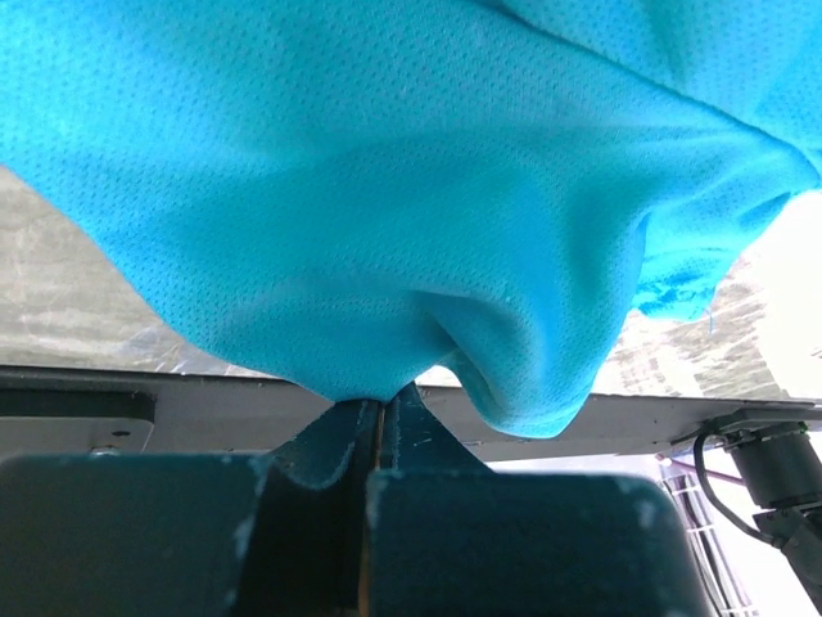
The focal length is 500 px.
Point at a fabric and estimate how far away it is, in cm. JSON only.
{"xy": [364, 193], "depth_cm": 9.4}
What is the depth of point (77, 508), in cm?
3.2
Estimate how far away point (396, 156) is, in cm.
9.0
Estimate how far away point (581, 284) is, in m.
0.11
